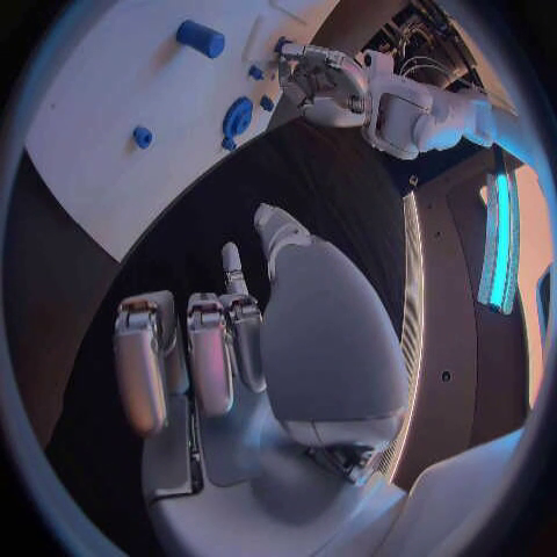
Which is farther out, the surface at (253,131) or the surface at (233,122)?
The surface at (253,131).
Please report the distance between the lens and the surface at (168,147).
Roughly 0.131 metres.
The surface at (233,122) and the surface at (226,113): distance?
Roughly 0.017 metres.
From where this photo was taken, how far away is the surface at (163,131)?
Roughly 0.107 metres.
What depth would a depth sensor at the camera report for the surface at (317,137)?
Roughly 1.033 metres.
Estimate the distance that separates the surface at (163,131) and the surface at (341,138).
Roughly 1.745 metres.
How far is the surface at (253,131) from the surface at (168,147)?
Roughly 0.225 metres.
